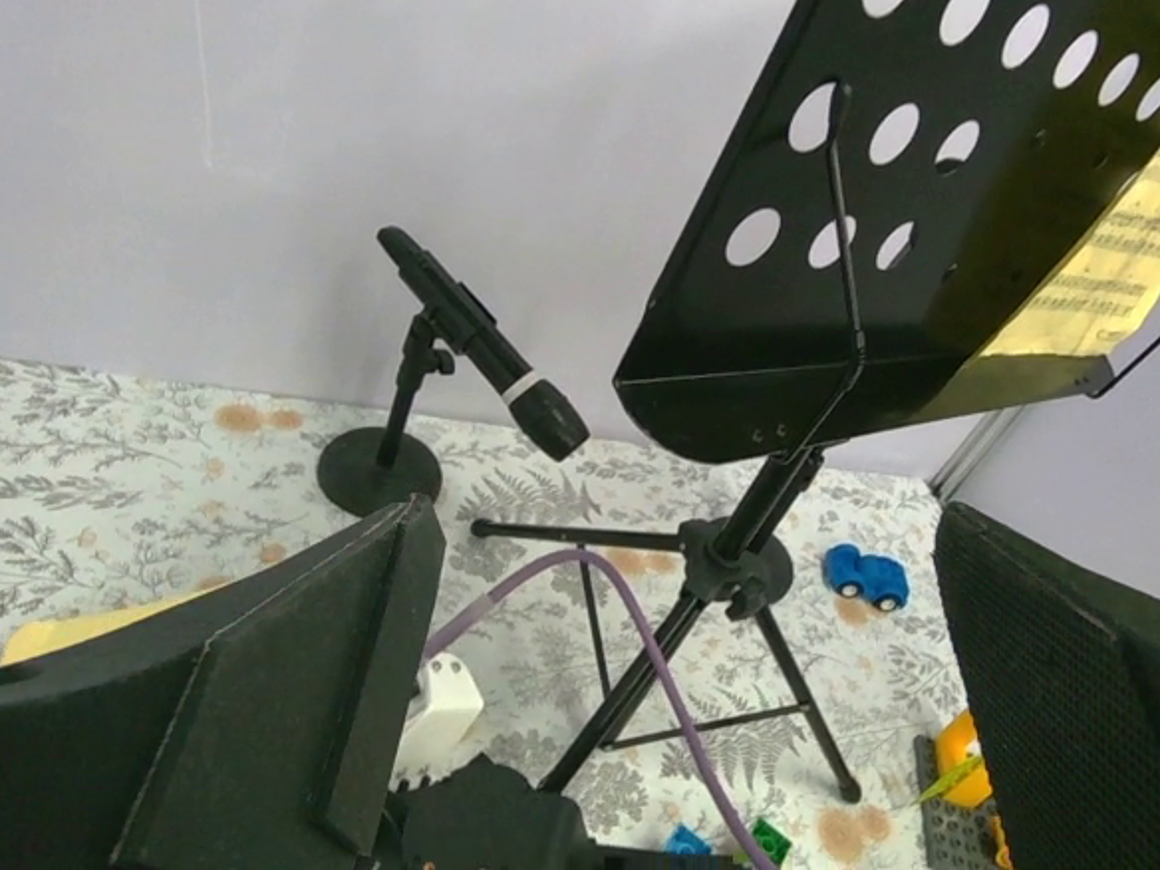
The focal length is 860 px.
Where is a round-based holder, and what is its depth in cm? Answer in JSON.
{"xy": [360, 483], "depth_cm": 77.3}
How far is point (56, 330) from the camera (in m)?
0.729
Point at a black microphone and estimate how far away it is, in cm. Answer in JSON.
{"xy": [465, 324], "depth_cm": 67.6}
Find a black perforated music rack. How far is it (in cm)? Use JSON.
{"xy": [1027, 36], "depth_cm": 29.4}
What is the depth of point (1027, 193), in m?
0.373
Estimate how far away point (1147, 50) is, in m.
0.349
